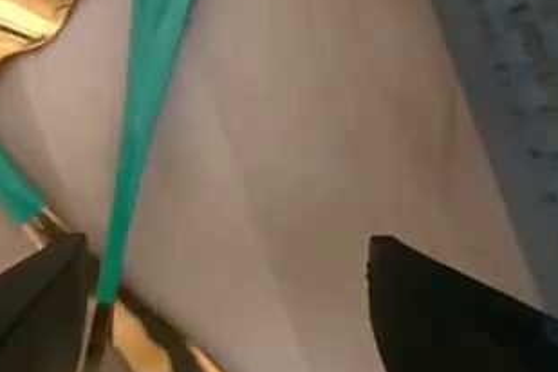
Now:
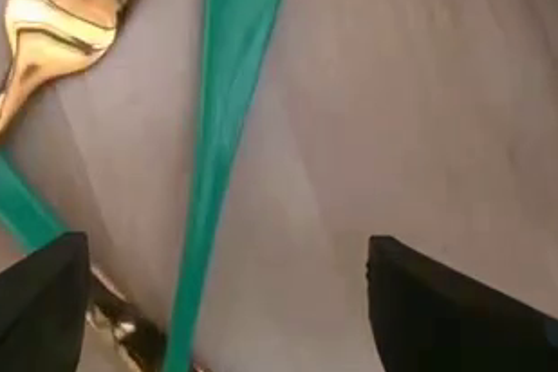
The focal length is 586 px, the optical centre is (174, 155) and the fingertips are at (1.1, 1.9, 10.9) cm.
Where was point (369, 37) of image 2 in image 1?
[278, 20]
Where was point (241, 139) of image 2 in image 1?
[160, 114]
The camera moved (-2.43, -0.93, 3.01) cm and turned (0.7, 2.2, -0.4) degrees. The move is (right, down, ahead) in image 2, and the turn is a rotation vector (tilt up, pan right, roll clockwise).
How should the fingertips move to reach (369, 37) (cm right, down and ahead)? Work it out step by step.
Match in image 1: (278, 20)
Lens distortion: small
Corrected for the turn = (278, 20) rotated by (-0.7, -2.2, 0.4) degrees = (256, 29)
Disparity in x = 256 - 369 = -113 px
Pixels from centre = 256 - 174 = 82 px
Depth = (focal length * move right - pixels from centre * move ahead) / disparity = (586 * (-2.43) - 82 * 3.01) / (-113) = (-1423.98 - 246.82) / (-113) = -1670.8 / (-113) = 14.8 cm
Right of the camera = (x - centre x) * depth / focal length = (369 - 174) * 14.8 / 586 = 4.9 cm
Down from the camera = (y - centre y) * depth / focal length = (37 - 155) * 14.8 / 586 = -3.0 cm
Offset = (right, down, depth) - fingertips = (4.9, -3.0, 14.8) - (1.1, 1.9, 10.9) = (3.8, -4.9, 3.9) cm
Between the fingers? no
